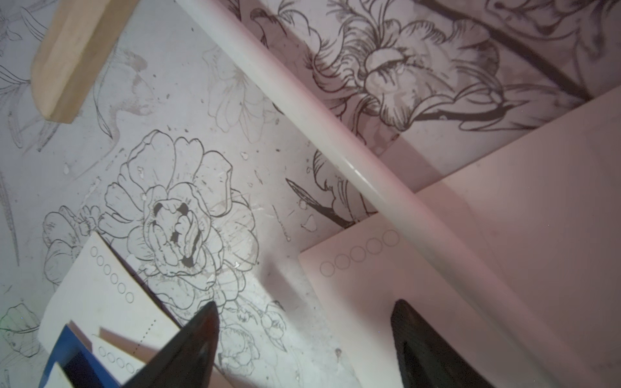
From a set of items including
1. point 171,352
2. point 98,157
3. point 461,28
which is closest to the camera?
point 171,352

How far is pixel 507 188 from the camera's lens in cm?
8.7

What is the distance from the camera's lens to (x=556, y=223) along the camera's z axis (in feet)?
0.275

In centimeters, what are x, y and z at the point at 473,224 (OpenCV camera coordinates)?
(7.0, 1.3, 9.0)

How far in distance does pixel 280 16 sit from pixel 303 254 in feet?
0.363

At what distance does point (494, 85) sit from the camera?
0.285 feet

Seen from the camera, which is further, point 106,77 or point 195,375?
point 106,77

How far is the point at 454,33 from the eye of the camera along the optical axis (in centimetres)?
8.9

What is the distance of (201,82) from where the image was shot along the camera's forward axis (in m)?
0.121

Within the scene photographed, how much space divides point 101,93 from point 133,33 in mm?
42

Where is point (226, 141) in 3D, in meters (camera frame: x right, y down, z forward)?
(-0.043, -0.025, 0.119)

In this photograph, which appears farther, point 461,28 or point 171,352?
point 461,28

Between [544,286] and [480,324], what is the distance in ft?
0.089

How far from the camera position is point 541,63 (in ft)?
0.272

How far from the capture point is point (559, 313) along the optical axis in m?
0.084

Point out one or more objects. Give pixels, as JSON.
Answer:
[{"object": "white rod", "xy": [335, 134]}]

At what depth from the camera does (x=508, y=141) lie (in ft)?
0.284

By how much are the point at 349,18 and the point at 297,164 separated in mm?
66
